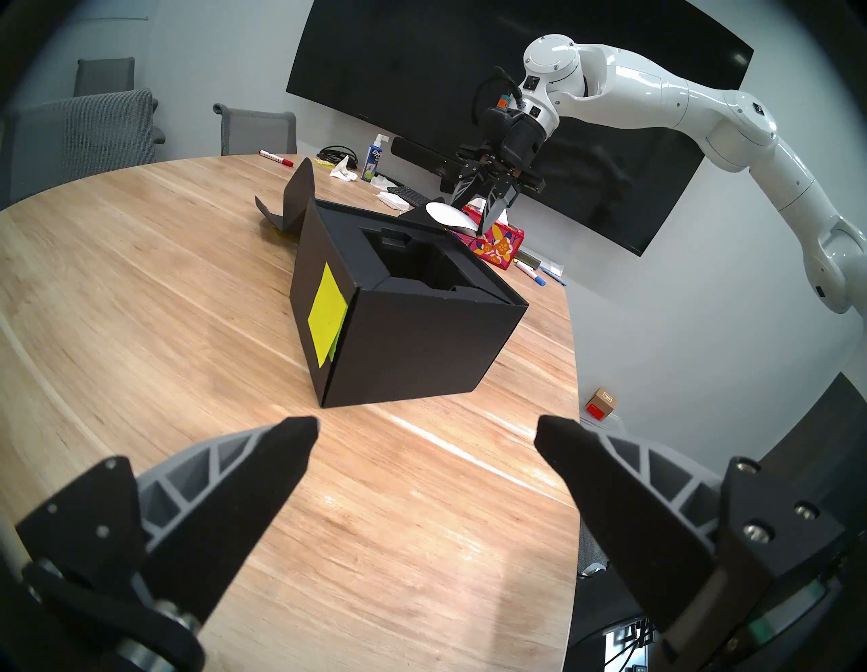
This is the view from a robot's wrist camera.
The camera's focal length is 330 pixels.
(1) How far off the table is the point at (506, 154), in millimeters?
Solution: 292 millimeters
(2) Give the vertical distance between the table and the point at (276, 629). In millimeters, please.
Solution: 0 millimeters
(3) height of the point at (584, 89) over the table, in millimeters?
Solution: 426 millimeters
